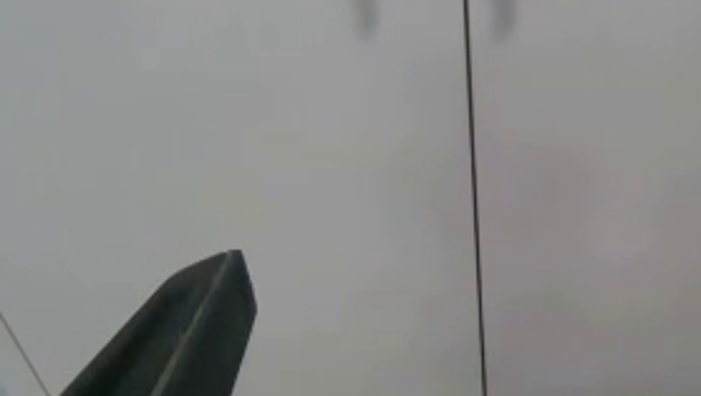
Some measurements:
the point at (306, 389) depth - 0.707 m
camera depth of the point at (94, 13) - 0.539 m
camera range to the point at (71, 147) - 0.600 m
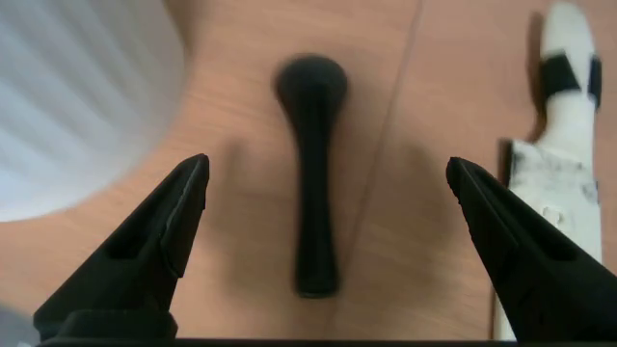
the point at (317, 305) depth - 0.176 m
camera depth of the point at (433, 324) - 0.174 m
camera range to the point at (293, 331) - 0.171 m
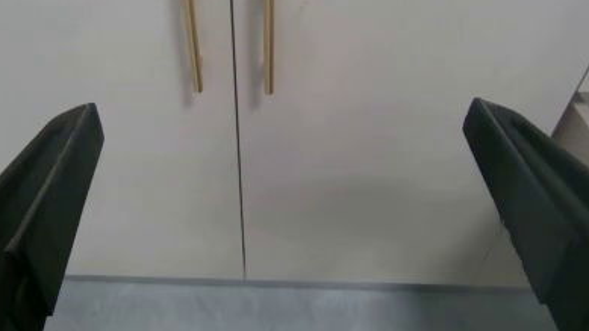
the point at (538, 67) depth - 0.575 m
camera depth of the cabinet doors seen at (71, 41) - 0.520 m
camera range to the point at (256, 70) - 0.559 m
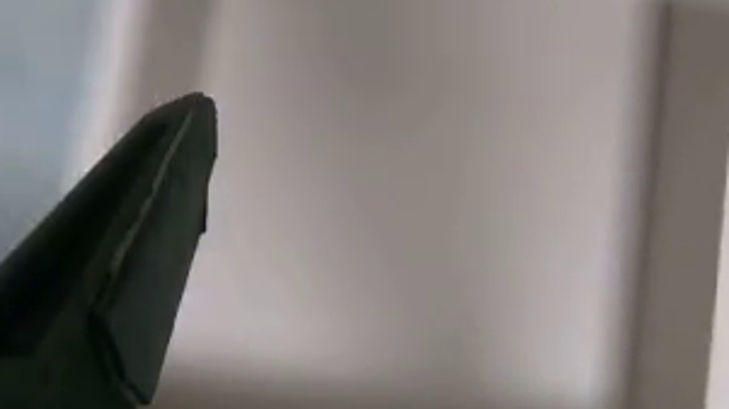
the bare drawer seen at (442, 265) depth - 0.572 m
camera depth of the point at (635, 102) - 0.566 m
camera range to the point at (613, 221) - 0.567 m
